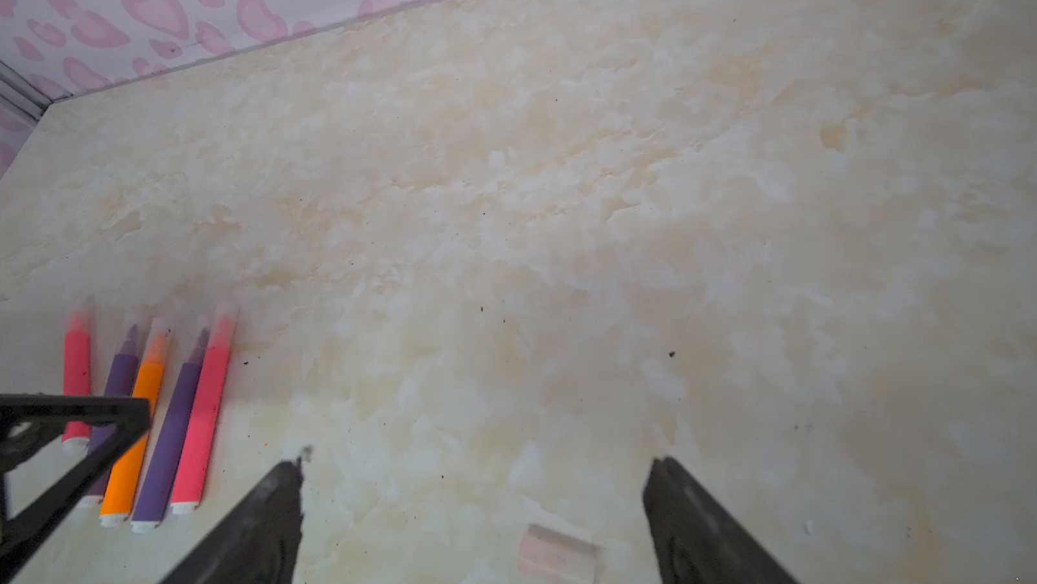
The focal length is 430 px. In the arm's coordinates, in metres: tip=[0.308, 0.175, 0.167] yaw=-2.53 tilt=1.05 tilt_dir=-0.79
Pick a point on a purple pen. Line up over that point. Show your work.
Purple pen: pixel (159, 482)
Where the gripper would land: (556, 506)
Offset right in the picture: about -0.253 m
Offset up in the picture: about 0.017 m
Picture right, in the arm's axes = (cos(yaw), sin(yaw)) = (cos(-2.53), sin(-2.53)) = (-0.819, -0.574)
Picture up, in the arm's axes = (-sin(yaw), cos(yaw)) = (0.574, -0.819)
Move = offset right * picture right + offset up * picture up = -0.253 * (-0.819, -0.574) + 0.017 * (0.574, -0.819) = (0.217, 0.131) m
Goal = tip + move = (0.308, 0.175) + (0.217, 0.131) = (0.525, 0.306) m
Distance to move = sqrt(0.217^2 + 0.131^2) = 0.253 m
Lined up before moving (within 0.02 m)? 0.253 >= 0.02, so no
